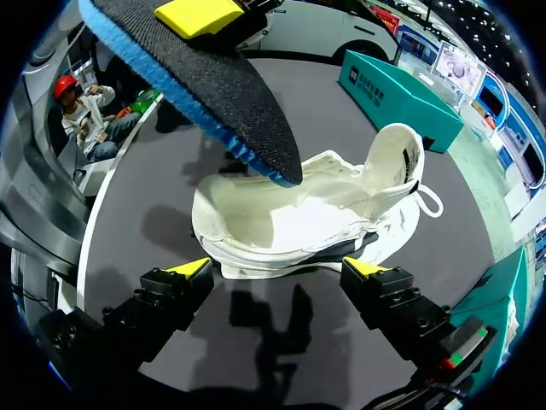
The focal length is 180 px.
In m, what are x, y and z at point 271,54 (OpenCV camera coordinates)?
(-0.041, -1.870, 1.834)

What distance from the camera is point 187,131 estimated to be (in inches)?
13.42

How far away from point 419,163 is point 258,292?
0.201m

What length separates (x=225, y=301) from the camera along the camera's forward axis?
0.592 ft

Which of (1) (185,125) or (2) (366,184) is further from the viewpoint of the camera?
(1) (185,125)

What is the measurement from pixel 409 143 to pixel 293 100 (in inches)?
15.62

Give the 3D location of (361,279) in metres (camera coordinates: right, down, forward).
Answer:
(0.047, 0.045, 0.083)

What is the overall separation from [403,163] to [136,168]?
41.3 cm

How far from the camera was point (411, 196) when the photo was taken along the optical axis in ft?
0.671

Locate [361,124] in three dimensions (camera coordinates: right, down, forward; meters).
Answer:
(0.218, -0.183, 0.394)

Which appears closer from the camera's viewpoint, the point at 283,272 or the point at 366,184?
the point at 366,184

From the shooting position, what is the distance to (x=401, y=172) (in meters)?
0.118

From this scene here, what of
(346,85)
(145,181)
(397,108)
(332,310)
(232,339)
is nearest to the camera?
(232,339)

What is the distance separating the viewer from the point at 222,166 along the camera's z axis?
28.9 centimetres

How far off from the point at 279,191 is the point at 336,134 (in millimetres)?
256

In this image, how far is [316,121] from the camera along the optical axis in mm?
377

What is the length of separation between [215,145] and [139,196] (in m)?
0.168

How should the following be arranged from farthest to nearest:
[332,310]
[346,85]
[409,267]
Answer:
[346,85]
[409,267]
[332,310]

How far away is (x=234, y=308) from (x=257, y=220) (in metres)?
0.108

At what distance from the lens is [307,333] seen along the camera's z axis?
0.164 meters

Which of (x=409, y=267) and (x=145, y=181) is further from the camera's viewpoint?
(x=145, y=181)

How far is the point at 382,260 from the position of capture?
185 mm

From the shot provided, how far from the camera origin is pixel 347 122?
0.390 metres
